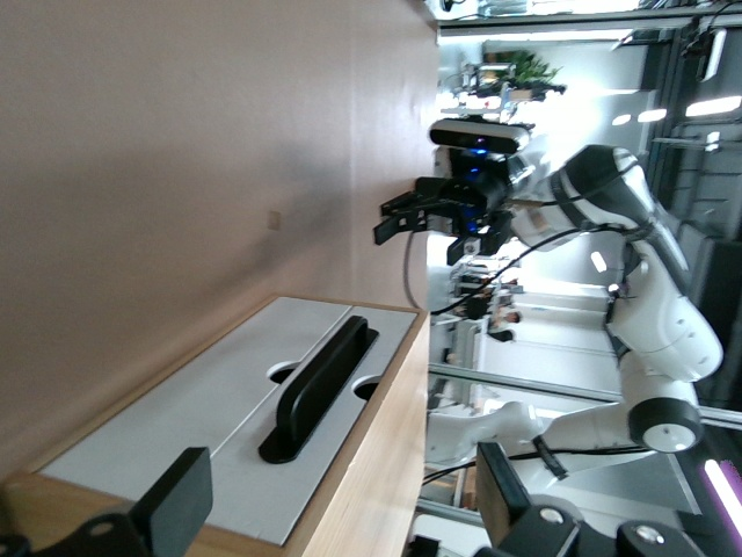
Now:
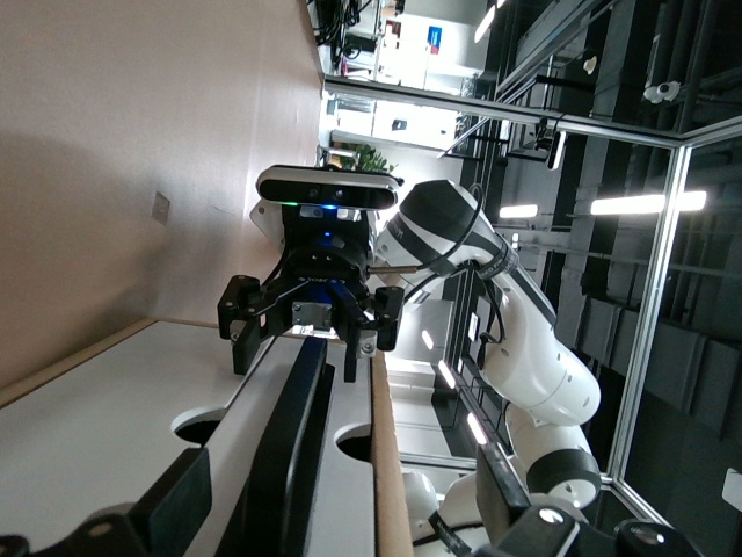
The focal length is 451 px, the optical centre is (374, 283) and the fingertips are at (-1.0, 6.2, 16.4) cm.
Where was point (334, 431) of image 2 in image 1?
[356, 379]
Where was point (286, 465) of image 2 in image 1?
[293, 402]
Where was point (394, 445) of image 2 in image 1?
[388, 388]
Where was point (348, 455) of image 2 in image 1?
[357, 396]
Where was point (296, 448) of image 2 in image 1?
[302, 394]
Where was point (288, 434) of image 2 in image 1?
[301, 385]
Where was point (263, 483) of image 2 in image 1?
[281, 410]
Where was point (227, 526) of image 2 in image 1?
[271, 432]
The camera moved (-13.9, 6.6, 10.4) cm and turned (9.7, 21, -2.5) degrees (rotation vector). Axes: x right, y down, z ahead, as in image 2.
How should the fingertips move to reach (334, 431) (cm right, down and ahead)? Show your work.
Match in image 1: (356, 379)
Lens distortion: small
With the camera's turn undone = (356, 379) rotated by (-9.7, -21, 2.5) degrees = (166, 472)
Parallax in x = 166 − 334 = -168 px
Pixels from centre = 166 − 374 = -208 px
Depth = (focal length × move right − pixels from centre × move ahead) / parallax = (451 × (-13.9) − (-208) × 10.4) / (-168) = (-6268.9 − (-2163.2)) / (-168) = -4105.7 / (-168) = 24.4 cm
Right of the camera = (x − centre x) × depth / focal length = (334 − 374) × 24.4 / 451 = -2.2 cm
Down from the camera = (y − centre y) × depth / focal length = (431 − 283) × 24.4 / 451 = 8.0 cm
Offset = (right, down, depth) − fingertips = (-2.2, 8.0, 24.4) − (-1.0, 6.2, 16.4) = (-1.2, 1.8, 8.0) cm
Between the fingers? no
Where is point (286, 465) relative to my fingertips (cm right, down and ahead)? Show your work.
Match in image 1: (293, 402)
Lens distortion: small
With the camera's turn undone = (293, 402) rotated by (-9.7, -21, 2.5) degrees = (79, 508)
Parallax in x = 79 − 286 = -207 px
Pixels from centre = 79 − 374 = -295 px
Depth = (focal length × move right − pixels from centre × move ahead) / parallax = (451 × (-13.9) − (-295) × 10.4) / (-207) = (-6268.9 − (-3068)) / (-207) = -3200.9 / (-207) = 15.5 cm
Right of the camera = (x − centre x) × depth / focal length = (286 − 374) × 15.5 / 451 = -3.0 cm
Down from the camera = (y − centre y) × depth / focal length = (465 − 283) × 15.5 / 451 = 6.3 cm
Offset = (right, down, depth) − fingertips = (-3.0, 6.3, 15.5) − (-1.0, 6.2, 16.4) = (-2.0, 0.1, -0.9) cm
Between the fingers? maybe
